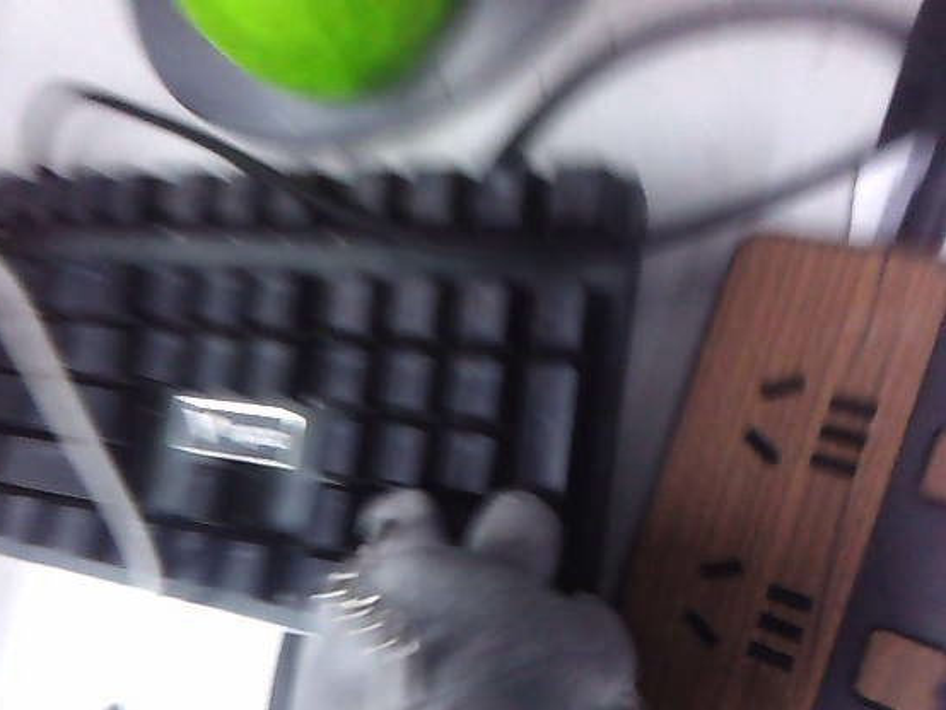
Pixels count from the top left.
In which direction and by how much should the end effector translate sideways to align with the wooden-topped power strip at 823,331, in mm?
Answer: right 90
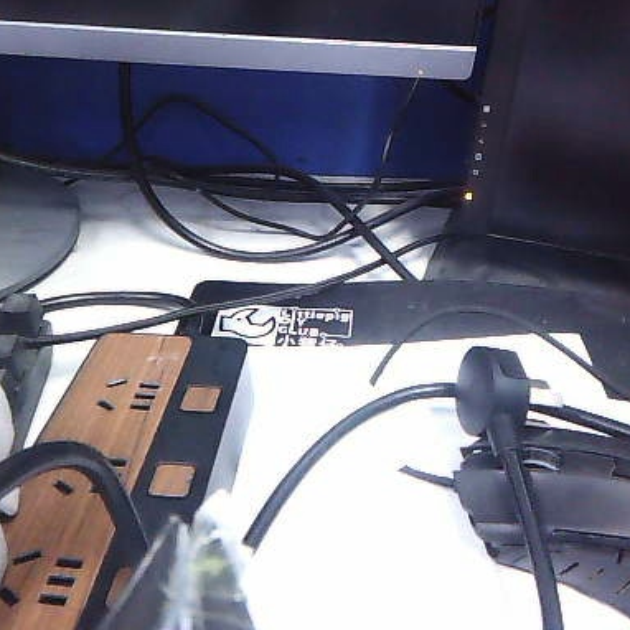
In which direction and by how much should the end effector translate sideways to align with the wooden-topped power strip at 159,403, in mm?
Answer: left 34
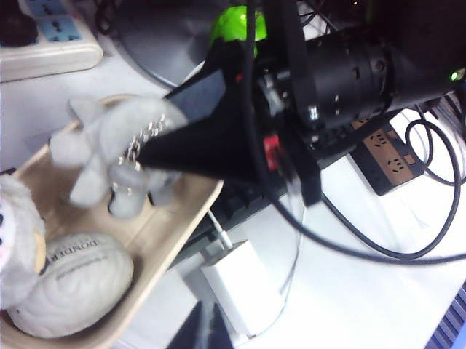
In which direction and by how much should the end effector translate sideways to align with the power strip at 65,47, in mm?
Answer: left 170
